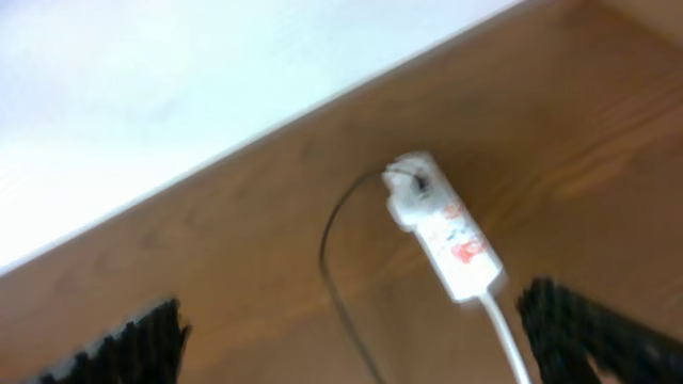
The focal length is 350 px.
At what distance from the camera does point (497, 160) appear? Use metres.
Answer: 0.486 m
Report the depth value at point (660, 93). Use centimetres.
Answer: 45.5 cm
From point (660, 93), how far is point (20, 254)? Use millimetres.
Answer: 1143 mm
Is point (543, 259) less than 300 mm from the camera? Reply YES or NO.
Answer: NO
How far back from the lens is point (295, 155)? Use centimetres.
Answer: 61.4 cm
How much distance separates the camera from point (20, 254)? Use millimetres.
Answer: 710 mm
